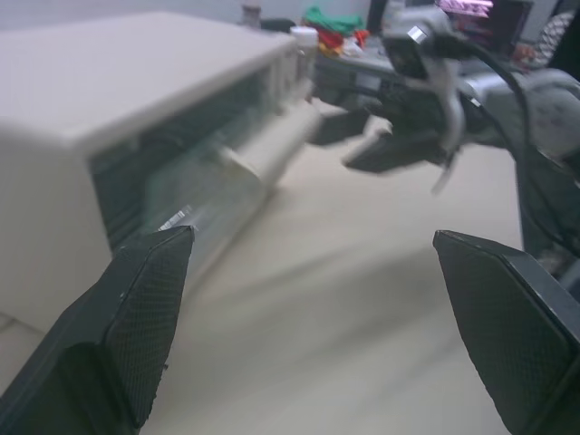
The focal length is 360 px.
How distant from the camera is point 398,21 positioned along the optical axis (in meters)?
0.251

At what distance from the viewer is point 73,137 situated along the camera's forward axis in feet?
0.467

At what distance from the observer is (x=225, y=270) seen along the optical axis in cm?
34.4

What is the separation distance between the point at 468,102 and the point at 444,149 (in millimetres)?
44

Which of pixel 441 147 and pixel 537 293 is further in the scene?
pixel 441 147

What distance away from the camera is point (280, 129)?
285 millimetres

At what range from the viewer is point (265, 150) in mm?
250

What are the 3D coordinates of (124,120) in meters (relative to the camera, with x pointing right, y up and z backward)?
(-0.071, 0.043, -0.153)

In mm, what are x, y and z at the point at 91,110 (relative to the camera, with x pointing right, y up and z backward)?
(-86, 48, -154)

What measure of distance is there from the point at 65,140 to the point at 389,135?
0.225 meters

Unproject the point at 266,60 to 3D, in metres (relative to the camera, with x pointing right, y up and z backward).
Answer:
(-0.017, 0.119, -0.267)

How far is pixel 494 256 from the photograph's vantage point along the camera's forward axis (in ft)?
0.245

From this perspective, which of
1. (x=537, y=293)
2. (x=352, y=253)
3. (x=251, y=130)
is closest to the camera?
(x=537, y=293)

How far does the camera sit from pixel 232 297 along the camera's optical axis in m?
0.317

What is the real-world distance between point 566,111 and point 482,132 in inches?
2.47

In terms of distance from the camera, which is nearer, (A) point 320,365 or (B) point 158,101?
(B) point 158,101

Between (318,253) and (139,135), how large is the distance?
0.241 meters

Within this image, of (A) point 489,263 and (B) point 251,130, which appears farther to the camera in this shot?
(B) point 251,130

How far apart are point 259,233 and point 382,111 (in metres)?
0.180

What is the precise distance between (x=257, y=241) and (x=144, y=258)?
312 millimetres

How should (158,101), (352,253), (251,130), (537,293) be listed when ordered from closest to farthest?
(537,293)
(158,101)
(251,130)
(352,253)

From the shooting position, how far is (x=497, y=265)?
0.073m

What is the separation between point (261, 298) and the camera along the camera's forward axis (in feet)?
1.046
